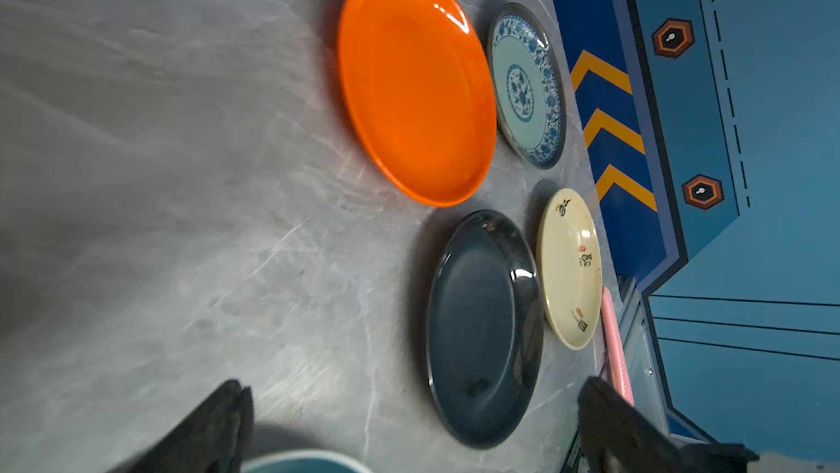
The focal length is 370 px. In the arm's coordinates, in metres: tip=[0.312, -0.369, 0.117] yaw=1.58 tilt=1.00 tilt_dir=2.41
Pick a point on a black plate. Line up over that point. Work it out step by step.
Black plate: pixel (484, 301)
Going straight down, the gripper lands at: (243, 350)
Offset right in the image ≈ 0.178 m
Offset up in the image ≈ 0.010 m
Image right, in the arm's axes = (cos(yaw), sin(yaw)) = (cos(1.58), sin(1.58)) = (-0.009, 1.000)
Image up, in the arm's axes = (-sin(yaw), cos(yaw)) = (-1.000, -0.009)
Move = offset right × image right + offset up × image up = 0.178 × (-0.009, 1.000) + 0.010 × (-1.000, -0.009) = (-0.012, 0.178) m
New position = tip + move = (0.312, -0.369) + (-0.012, 0.178) = (0.300, -0.191) m
Distance to move = √((-0.012)² + 0.178²) = 0.178 m
Already lined up (within 0.02 m)? 0.178 ≥ 0.02, so no
